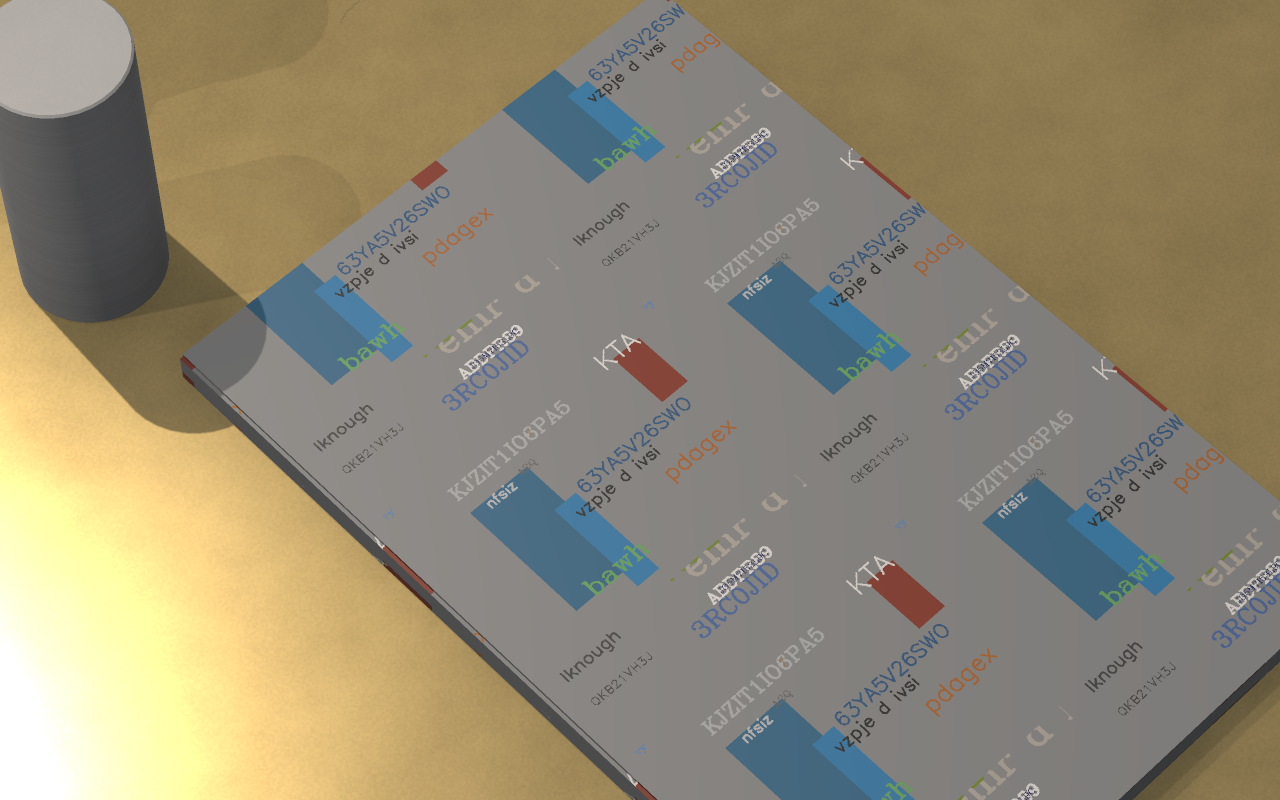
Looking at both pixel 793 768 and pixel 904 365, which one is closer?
pixel 793 768

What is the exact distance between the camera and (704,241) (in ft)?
3.14

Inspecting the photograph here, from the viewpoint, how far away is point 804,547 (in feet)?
2.99

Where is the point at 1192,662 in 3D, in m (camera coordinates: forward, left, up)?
(0.896, -0.130, -0.062)

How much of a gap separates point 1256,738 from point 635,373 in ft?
0.57

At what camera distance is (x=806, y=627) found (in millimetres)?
899

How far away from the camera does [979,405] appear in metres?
0.93

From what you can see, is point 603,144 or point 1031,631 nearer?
point 1031,631

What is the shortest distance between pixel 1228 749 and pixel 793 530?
0.378ft

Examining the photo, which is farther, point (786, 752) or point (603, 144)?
point (603, 144)

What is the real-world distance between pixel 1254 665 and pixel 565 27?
0.25 m

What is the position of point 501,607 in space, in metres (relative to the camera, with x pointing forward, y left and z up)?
(0.901, 0.033, -0.049)

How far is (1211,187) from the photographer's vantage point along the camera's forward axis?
0.98 meters

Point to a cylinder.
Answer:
[78, 160]

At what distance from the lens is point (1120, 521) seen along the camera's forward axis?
91.6cm

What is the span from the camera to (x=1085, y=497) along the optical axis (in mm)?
919

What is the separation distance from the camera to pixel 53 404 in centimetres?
94.0

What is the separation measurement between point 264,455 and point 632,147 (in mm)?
125
